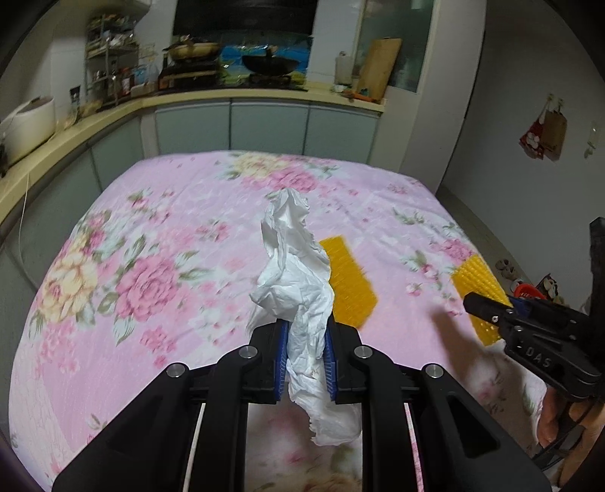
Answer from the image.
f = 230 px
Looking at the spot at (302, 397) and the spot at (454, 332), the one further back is the spot at (454, 332).
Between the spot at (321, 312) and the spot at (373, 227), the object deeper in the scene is the spot at (373, 227).
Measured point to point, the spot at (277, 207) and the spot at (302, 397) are 87 millimeters apart.
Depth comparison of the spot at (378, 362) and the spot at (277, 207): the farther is the spot at (277, 207).
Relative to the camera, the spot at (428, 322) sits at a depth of 209 millimeters.
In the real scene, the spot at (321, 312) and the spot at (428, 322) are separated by 171 millimeters, point to point.
